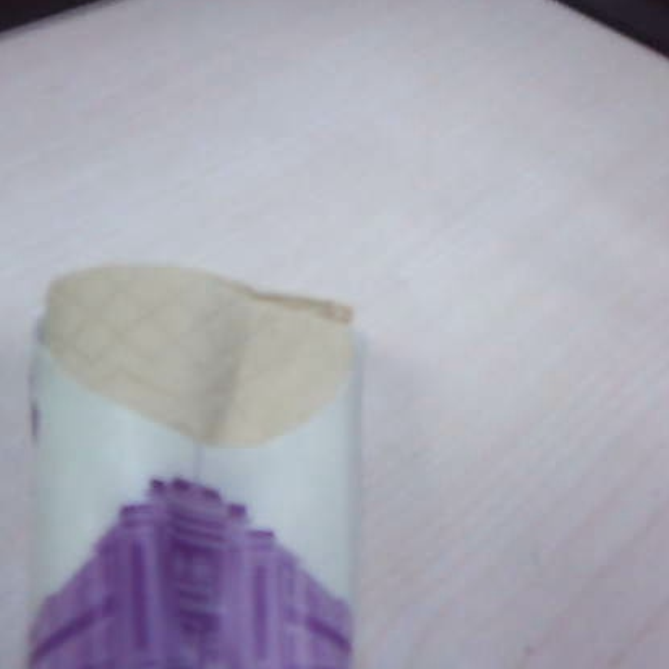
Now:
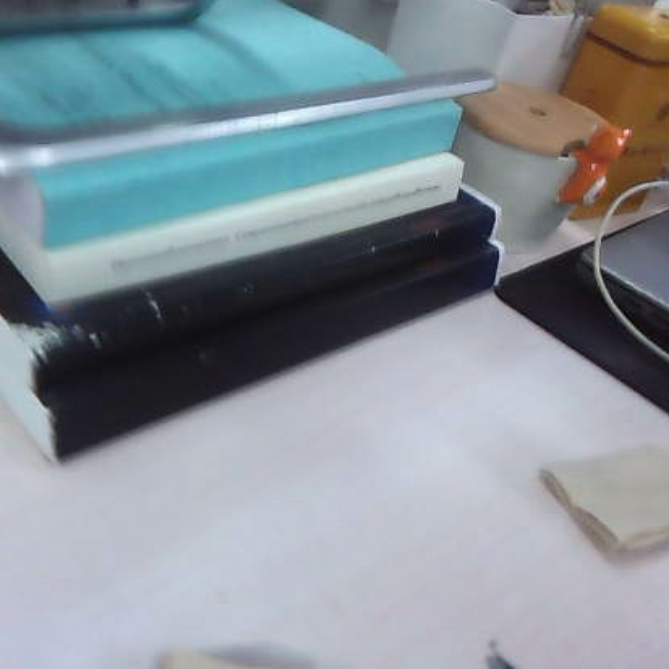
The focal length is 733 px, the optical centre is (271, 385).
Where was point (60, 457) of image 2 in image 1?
out of view
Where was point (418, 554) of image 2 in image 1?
[279, 263]
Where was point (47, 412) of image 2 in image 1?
out of view
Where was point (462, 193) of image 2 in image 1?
out of view
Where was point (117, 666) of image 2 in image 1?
out of view
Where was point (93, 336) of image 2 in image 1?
out of view
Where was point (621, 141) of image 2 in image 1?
out of view
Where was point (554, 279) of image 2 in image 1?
out of view
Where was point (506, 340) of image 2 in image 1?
out of view
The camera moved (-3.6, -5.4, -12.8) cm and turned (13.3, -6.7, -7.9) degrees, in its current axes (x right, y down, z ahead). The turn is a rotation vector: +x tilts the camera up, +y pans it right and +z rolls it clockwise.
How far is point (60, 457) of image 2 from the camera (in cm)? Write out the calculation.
Match in image 1: out of view, so can't triangulate
Depth ≈ 29.3 cm
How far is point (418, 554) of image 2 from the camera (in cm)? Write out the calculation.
Match in image 1: (279, 263)
Lens distortion: small
Without the rotation = (279, 263) rotated by (-13.3, 6.7, 7.9) degrees = (370, 442)
Shift in y = 442 - 554 = -112 px
Pixels from centre = 442 - 385 = 57 px
Depth = (focal length × move down - pixels from centre × move ahead) / shift = (733 × (-5.4) - 57 × (-12.8)) / (-112) = (-3958.2 - (-729.6)) / (-112) = -3228.6 / (-112) = 28.8 cm
